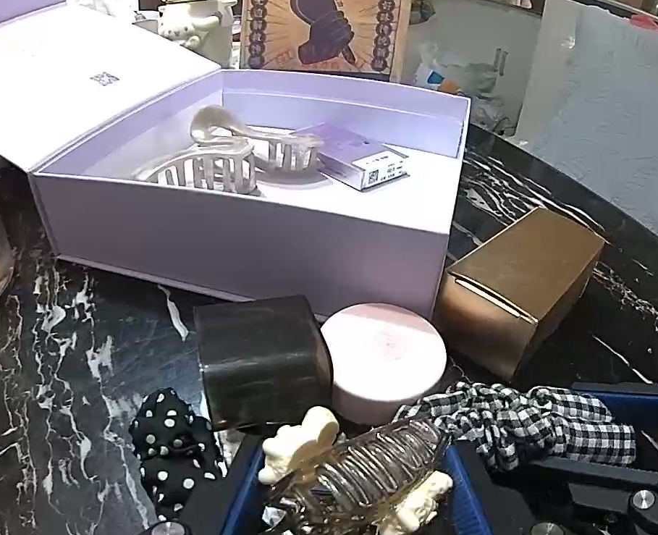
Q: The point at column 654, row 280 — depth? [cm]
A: ~25.0 centimeters
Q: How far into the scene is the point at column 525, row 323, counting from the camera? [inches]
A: ~6.1 inches
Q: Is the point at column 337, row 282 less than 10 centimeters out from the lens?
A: no
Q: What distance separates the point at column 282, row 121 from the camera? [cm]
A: ~38.5 centimeters
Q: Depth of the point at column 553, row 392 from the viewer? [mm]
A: ~145 millimeters
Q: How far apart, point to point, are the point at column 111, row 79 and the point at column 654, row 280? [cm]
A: ~42.0 centimeters
